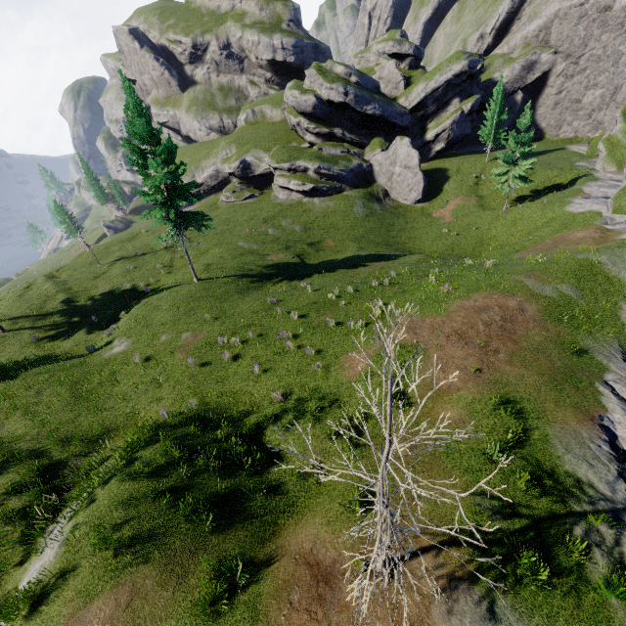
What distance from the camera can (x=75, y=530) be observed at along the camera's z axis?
10172mm

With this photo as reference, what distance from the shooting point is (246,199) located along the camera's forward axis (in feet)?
161

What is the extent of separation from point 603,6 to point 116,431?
72190mm

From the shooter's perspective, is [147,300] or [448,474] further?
[147,300]

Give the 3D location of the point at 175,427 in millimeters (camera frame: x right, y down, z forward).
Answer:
(-6267, 5241, 14273)

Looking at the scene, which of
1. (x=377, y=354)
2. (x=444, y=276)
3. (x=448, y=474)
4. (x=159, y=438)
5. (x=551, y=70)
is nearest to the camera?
(x=448, y=474)

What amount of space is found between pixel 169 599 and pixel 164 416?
26.6 feet

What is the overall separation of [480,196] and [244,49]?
173ft

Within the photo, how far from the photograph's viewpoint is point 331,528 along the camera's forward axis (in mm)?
9633

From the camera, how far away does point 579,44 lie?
44.8m

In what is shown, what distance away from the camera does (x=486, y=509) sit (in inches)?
366

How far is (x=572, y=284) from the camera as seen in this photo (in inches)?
711

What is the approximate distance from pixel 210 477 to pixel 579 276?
73.1 feet

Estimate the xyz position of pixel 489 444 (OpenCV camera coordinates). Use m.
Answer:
(6.24, 4.65, 11.07)

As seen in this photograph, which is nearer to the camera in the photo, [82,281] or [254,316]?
[254,316]

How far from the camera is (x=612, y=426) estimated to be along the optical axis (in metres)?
11.4

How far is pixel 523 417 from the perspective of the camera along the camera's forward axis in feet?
38.9

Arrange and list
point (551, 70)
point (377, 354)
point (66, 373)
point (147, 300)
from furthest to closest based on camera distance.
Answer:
point (551, 70), point (147, 300), point (66, 373), point (377, 354)

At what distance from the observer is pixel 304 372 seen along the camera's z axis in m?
16.5

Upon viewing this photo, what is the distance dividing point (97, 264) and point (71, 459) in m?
30.5

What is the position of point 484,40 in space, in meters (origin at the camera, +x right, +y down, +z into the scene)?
(30.30, -48.08, 55.25)

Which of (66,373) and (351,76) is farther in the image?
(351,76)

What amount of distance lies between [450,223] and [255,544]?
41.3 metres
